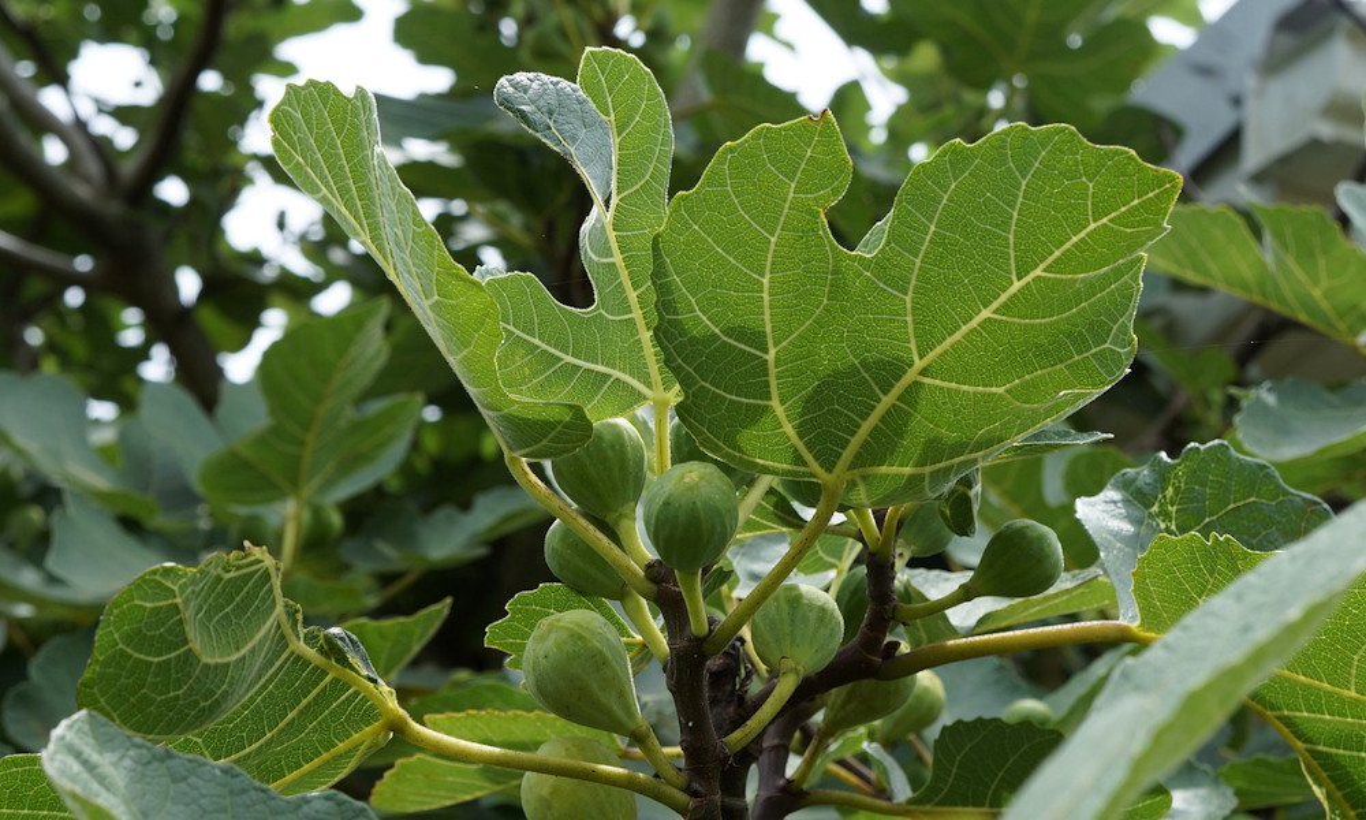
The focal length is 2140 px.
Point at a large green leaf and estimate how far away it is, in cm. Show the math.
Pixel: (902, 304)
Edges: (664, 349), (1160, 230)
Span in pixels = √((1160 - 664)² + (349 - 230)²) = 510 px
Actual span ≈ 14.8 cm
Depth = focal length × actual span / span in pixels = 2140 × 14.8 / 510 = 62.1 cm
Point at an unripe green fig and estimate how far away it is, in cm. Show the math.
Pixel: (582, 671)
Edges: (540, 622), (633, 731)
Span in pixels = √((633 - 540)² + (731 - 622)²) = 143 px
Actual span ≈ 4.3 cm
Depth = focal length × actual span / span in pixels = 2140 × 4.3 / 143 = 64.3 cm
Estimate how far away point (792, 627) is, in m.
0.661
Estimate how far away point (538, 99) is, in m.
0.624
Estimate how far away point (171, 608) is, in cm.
64.9
